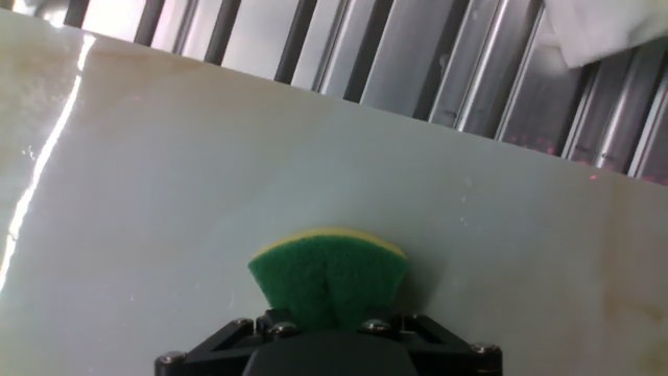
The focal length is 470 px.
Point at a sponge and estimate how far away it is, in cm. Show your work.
Position in the image: (328, 273)
Edges: (257, 282), (401, 276)
Span in pixels = √((401 - 257)² + (282 - 276)²) = 144 px
Actual span ≈ 5.6 cm
Distance = focal length · actual span / span in pixels = 470 · 5.6 / 144 = 18.3 cm
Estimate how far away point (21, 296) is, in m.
0.265
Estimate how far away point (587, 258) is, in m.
0.263
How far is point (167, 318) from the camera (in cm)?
26.6
